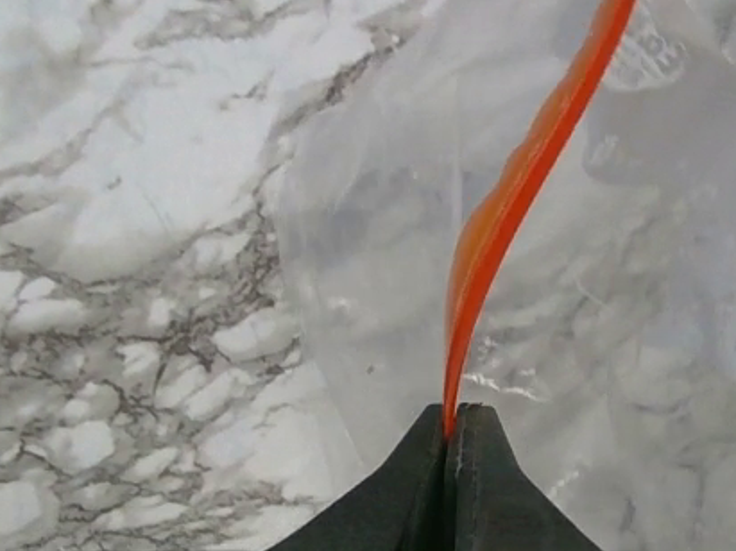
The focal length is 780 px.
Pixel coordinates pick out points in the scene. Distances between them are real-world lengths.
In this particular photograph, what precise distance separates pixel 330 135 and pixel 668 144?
0.572ft

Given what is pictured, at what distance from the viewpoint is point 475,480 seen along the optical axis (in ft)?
0.33

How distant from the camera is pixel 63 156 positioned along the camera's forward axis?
1.388 ft

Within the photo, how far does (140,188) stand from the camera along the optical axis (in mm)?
413

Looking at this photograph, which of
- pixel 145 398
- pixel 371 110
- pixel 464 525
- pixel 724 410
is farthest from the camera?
pixel 371 110

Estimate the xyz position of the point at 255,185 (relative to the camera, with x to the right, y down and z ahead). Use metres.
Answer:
(-0.055, -0.045, 0.407)

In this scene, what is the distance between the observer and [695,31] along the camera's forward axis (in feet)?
1.33

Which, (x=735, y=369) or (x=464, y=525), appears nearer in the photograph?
(x=464, y=525)

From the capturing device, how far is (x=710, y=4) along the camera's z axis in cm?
40.9

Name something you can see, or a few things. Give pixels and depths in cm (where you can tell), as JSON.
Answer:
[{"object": "zipper", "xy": [487, 235]}, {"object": "bag", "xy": [702, 226], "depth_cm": 37.3}]

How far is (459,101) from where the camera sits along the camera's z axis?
406mm

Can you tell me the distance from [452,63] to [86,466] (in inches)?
10.51

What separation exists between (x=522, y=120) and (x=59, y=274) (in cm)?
24.1

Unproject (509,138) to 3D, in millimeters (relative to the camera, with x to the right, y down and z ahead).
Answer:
(73, -70, 397)

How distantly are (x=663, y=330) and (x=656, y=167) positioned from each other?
3.37 inches

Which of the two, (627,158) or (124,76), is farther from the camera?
(124,76)

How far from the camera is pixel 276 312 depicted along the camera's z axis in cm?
38.6

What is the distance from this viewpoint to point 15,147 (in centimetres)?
42.8
